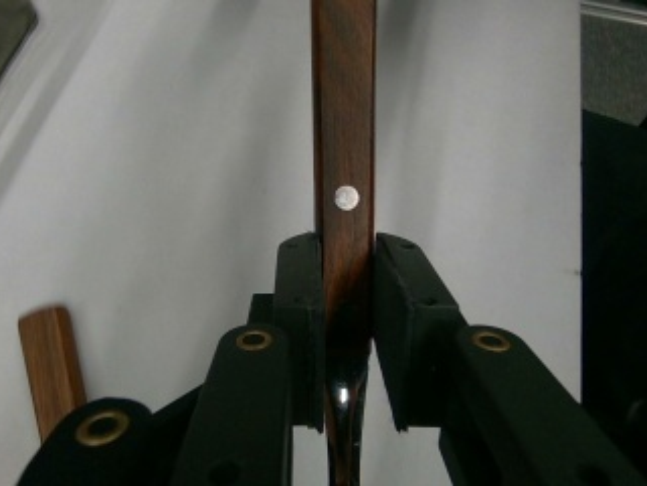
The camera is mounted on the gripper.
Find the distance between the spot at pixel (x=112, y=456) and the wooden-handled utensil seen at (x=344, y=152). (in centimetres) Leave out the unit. 6.6
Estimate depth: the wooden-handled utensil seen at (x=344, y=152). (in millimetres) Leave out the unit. 91
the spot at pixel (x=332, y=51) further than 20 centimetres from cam Nope
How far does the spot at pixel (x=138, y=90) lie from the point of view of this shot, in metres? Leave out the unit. 0.201
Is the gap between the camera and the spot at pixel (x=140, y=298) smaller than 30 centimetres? Yep
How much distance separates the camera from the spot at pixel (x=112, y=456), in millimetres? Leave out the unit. 51
